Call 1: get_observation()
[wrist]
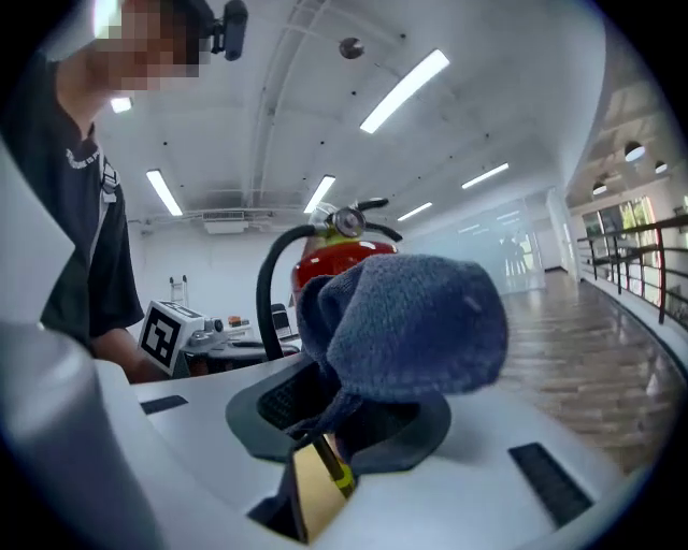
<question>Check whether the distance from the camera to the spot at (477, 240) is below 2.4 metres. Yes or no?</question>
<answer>no</answer>
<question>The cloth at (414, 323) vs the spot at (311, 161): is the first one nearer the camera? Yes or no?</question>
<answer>yes</answer>
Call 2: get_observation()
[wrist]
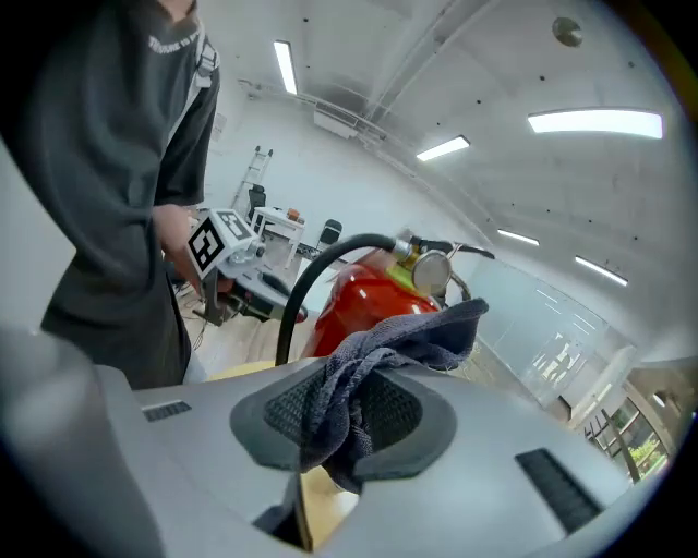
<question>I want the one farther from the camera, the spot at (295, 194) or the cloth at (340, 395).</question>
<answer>the spot at (295, 194)</answer>
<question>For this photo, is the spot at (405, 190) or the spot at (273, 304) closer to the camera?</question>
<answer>the spot at (273, 304)</answer>
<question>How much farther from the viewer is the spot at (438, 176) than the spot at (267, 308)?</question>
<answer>approx. 3.35 metres</answer>
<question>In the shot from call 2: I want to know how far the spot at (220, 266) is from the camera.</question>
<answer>approx. 0.18 metres</answer>
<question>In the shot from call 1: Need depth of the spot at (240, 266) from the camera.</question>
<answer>approx. 3.76 metres</answer>
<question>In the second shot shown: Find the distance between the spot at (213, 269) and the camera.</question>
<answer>approx. 0.18 metres</answer>
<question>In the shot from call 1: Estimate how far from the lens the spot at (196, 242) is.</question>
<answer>approx. 3.28 metres</answer>
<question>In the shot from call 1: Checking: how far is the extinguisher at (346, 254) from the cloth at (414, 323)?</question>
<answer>approx. 0.09 metres</answer>
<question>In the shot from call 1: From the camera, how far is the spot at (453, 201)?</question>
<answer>approx. 4.37 metres</answer>
